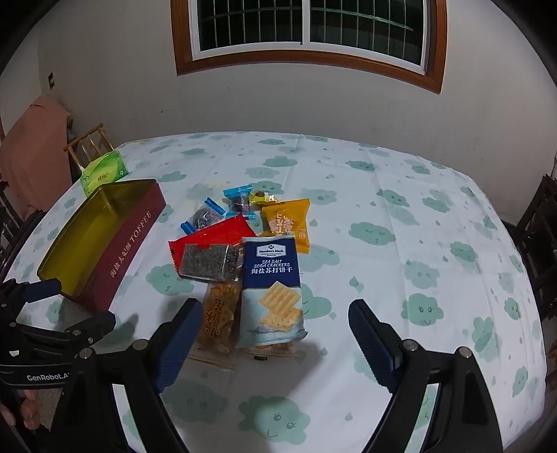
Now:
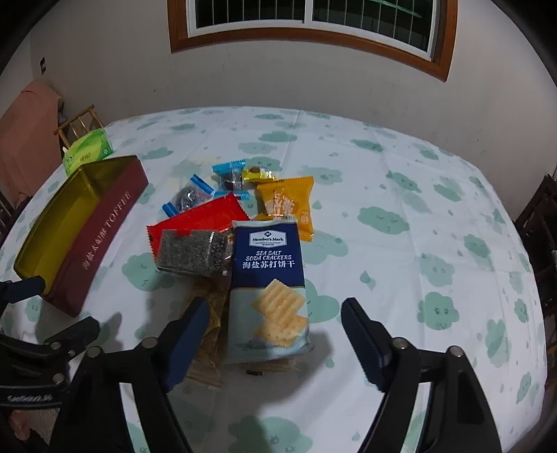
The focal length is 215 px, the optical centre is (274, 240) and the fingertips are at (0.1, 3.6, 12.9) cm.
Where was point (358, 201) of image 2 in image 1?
[349, 218]
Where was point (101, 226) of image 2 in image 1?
[127, 241]
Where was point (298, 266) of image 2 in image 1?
[295, 271]
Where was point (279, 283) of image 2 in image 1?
[280, 284]
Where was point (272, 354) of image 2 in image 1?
[274, 338]
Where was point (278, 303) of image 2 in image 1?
[279, 299]
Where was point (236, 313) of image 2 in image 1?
[246, 308]
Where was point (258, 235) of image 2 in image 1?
[263, 248]
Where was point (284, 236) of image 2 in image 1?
[284, 248]
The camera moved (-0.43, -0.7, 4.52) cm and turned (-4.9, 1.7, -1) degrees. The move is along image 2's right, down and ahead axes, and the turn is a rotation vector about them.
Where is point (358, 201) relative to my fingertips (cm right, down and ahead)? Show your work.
In image 1: (349, 218)
Lens distortion: small
Without the rotation = (349, 218) rotated by (4.9, -1.7, 1) degrees = (343, 201)
Parallax in x = 343 - 358 = -15 px
Pixels from centre = 343 - 274 = 69 px
Depth = (focal length · move right - pixels from centre · move ahead) / parallax = (215 · (-0.43) - 69 · 4.52) / (-15) = (-92.45 - 311.88) / (-15) = -404.33 / (-15) = 27.0 cm
Right of the camera ≈ 11.2 cm
Down from the camera ≈ -5.2 cm
Offset = (right, down, depth) - fingertips = (11.2, -5.2, 27.0) - (0.1, 3.6, 12.9) = (11.1, -8.8, 14.1) cm
Between the fingers? no
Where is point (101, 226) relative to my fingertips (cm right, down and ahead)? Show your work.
In image 1: (127, 241)
Lens distortion: too large to triangulate
Depth ≈ 19.6 cm
Right of the camera ≈ -20.7 cm
Down from the camera ≈ -1.7 cm
Offset = (right, down, depth) - fingertips = (-20.7, -1.7, 19.6) - (0.1, 3.6, 12.9) = (-20.8, -5.3, 6.7) cm
Between the fingers? no
